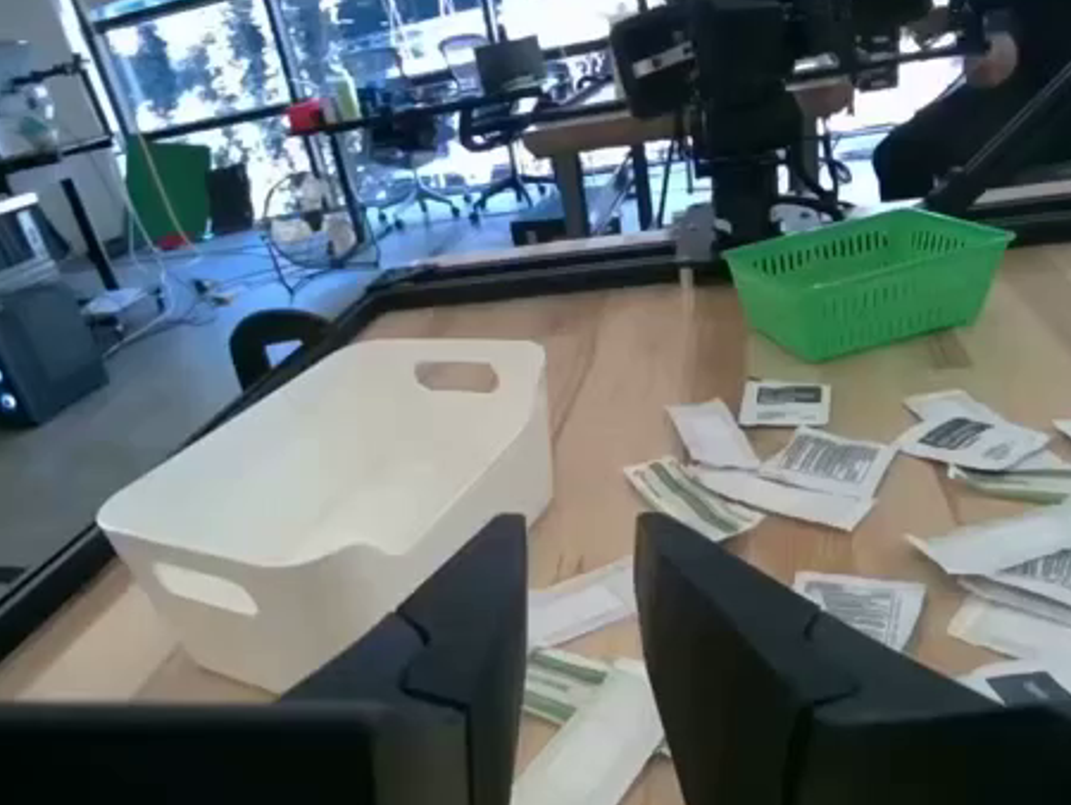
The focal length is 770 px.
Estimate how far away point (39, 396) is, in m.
3.40
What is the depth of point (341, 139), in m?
4.84
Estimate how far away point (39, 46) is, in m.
4.32
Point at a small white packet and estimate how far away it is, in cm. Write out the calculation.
Position in the image: (781, 403)
Edge pixels: (743, 403), (829, 403)
Span in the image = 829 − 743 = 86 px
Actual span ≈ 5.0 cm
Depth = focal length × actual span ÷ span in the image = 770 × 5.0 ÷ 86 = 44.8 cm
